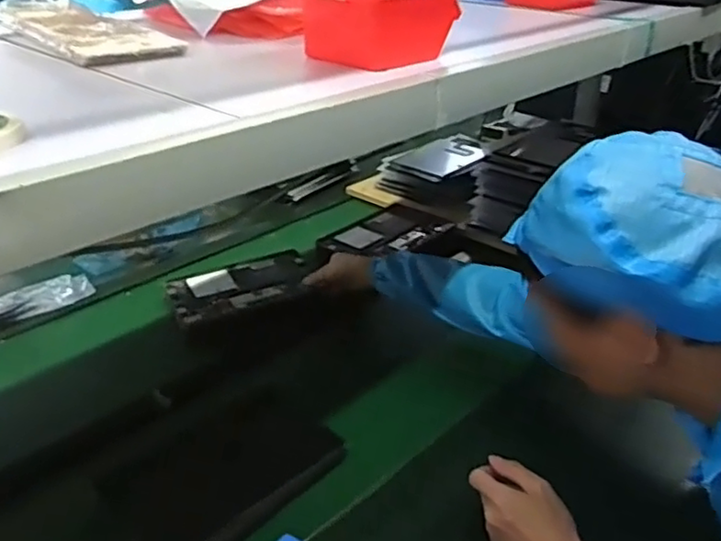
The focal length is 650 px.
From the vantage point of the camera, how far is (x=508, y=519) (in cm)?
66.2

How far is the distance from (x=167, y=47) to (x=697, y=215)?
1.788ft

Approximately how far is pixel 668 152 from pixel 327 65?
353 millimetres

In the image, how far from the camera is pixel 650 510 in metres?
0.842

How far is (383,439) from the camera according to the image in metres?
0.869

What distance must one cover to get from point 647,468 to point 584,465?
0.364 feet

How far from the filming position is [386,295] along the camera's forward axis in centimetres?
105.2

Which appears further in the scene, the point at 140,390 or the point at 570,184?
the point at 140,390

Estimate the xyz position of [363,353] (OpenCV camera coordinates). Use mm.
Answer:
(4, 130, 1023)

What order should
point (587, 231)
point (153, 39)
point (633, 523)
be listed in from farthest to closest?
point (633, 523) → point (153, 39) → point (587, 231)

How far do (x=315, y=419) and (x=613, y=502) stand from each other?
1.400ft

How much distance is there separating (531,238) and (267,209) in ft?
3.444

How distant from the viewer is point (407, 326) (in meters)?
1.066

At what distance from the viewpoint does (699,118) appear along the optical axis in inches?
56.43

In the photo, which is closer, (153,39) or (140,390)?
(153,39)

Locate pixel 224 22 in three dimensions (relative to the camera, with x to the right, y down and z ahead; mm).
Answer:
(-173, -315, 820)

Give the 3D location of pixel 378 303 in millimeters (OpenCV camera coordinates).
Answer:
(30, 54, 1066)

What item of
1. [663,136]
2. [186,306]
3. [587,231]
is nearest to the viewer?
[587,231]

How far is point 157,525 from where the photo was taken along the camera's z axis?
0.704 meters

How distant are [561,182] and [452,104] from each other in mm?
146

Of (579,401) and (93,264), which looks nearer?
(579,401)

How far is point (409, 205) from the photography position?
1.484m

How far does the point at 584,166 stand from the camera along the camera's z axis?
54.2cm
